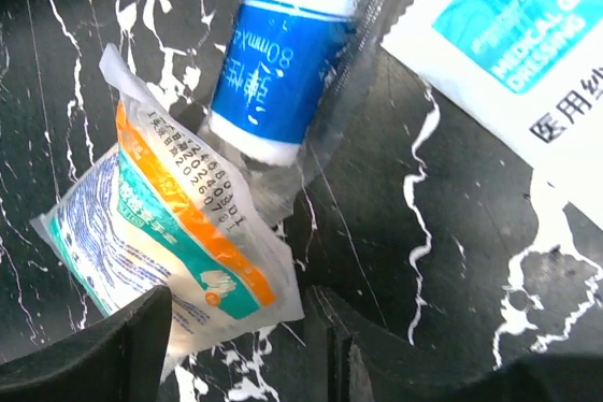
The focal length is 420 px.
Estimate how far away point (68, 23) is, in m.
0.165
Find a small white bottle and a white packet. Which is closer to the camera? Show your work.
Small white bottle: pixel (293, 27), depth ≈ 10.6 cm
White packet: pixel (162, 214), depth ≈ 12.8 cm
Depths: 10.6 < 12.8
Closer: small white bottle
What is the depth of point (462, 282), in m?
0.137
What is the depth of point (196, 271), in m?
0.135
